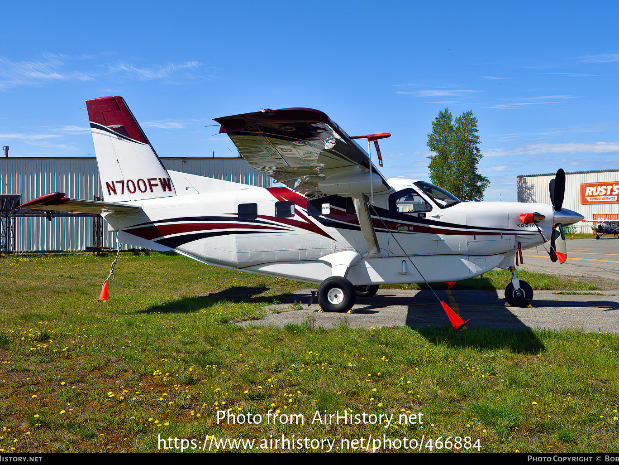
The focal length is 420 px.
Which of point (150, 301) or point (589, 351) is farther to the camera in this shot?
point (150, 301)

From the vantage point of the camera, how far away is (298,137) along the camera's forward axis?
676 cm

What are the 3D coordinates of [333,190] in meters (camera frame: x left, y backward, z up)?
(-0.48, -8.50, 0.85)

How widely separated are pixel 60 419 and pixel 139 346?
2527mm

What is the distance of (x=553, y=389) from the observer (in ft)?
15.2

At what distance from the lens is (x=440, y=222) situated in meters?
9.77

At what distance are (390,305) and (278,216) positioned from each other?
11.6 feet

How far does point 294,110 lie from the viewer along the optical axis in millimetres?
5839

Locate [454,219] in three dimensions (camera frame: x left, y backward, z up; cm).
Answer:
(-338, -972, 30)

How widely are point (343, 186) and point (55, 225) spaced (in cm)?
2805

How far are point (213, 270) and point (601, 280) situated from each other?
48.9 feet

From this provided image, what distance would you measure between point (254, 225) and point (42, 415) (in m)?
6.66

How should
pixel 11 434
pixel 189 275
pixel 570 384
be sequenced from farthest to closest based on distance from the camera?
pixel 189 275 → pixel 570 384 → pixel 11 434

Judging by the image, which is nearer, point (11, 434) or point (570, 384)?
point (11, 434)

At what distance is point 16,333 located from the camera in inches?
293

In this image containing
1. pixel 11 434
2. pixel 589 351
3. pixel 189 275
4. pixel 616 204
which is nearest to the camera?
pixel 11 434

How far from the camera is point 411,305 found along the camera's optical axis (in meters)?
10.2

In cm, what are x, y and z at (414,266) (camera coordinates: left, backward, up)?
(-245, -980, -80)

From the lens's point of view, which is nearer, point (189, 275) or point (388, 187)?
point (388, 187)

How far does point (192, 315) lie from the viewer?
9.08m

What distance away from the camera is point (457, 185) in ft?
176

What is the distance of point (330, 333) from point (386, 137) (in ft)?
12.9

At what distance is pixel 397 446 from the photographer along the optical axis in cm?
364
